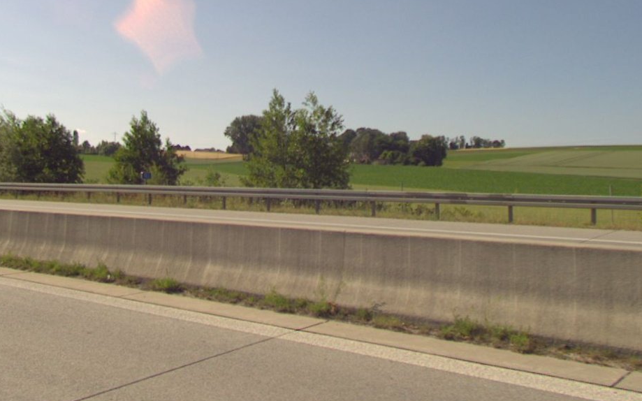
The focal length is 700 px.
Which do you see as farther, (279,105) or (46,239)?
(279,105)

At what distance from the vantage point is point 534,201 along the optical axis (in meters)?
18.8

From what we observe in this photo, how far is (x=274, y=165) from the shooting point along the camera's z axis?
94.6 feet

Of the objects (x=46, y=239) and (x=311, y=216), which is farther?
(x=311, y=216)

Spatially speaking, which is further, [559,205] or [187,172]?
[187,172]

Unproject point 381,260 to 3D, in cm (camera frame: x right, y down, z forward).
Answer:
(56, 56, 696)

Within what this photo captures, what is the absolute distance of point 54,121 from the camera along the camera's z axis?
126 feet

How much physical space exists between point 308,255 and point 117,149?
95.8ft

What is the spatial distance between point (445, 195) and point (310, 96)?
10.3m

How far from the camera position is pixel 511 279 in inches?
247

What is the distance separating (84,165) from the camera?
39.9 metres

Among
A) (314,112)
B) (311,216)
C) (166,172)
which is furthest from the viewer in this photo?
(166,172)

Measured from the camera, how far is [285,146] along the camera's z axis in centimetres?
2856

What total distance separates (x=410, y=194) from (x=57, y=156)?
2467cm

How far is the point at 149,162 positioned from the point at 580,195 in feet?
72.0

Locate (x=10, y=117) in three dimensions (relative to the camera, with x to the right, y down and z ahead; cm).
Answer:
(-2107, -544, 4471)

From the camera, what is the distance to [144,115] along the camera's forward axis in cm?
3602

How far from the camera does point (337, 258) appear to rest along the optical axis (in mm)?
7171

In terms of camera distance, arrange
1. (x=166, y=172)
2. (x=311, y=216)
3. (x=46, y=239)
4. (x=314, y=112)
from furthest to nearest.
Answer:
(x=166, y=172)
(x=314, y=112)
(x=311, y=216)
(x=46, y=239)

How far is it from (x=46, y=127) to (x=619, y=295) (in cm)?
3762

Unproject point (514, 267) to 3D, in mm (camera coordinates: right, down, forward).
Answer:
(1602, 544, 6229)

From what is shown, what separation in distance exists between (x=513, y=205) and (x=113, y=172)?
72.7 feet

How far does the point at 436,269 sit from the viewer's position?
659 centimetres
